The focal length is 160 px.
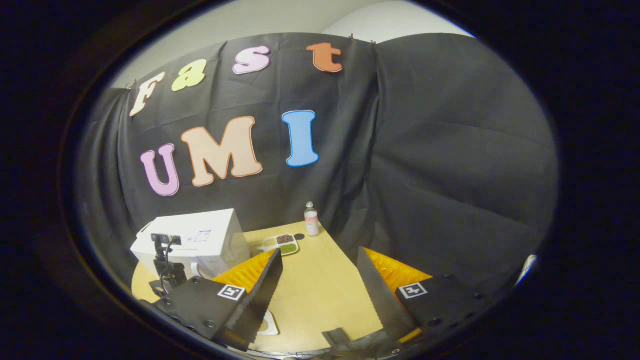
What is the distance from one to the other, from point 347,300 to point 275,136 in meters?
0.786

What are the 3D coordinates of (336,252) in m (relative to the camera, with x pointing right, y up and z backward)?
(0.069, -0.322, -0.606)

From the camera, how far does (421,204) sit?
24.48 inches

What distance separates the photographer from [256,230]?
30.65 inches

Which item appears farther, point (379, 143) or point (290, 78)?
point (379, 143)

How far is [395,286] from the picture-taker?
7.5 cm

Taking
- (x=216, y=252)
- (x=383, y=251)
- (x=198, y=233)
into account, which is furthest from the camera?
(x=383, y=251)

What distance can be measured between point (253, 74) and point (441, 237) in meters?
1.235

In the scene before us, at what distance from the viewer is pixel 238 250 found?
454 mm

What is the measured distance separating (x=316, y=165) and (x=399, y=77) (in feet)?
2.457

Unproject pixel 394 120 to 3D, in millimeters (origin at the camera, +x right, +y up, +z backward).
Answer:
(389, 375, -709)

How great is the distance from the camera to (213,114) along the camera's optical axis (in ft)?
1.789

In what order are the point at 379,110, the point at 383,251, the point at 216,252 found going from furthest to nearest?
the point at 383,251 > the point at 379,110 > the point at 216,252

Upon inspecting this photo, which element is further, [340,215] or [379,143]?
[340,215]

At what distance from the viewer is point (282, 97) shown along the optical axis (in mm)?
636

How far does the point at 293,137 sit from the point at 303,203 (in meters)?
0.379

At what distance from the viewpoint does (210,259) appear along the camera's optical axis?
11.47 inches

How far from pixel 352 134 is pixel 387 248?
817 mm

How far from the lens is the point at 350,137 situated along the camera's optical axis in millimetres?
798

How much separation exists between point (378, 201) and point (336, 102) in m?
0.673

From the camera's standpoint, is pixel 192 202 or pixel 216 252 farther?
pixel 192 202

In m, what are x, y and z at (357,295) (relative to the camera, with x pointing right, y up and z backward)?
(0.121, -0.402, -0.378)

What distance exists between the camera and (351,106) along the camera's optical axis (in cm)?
74.6
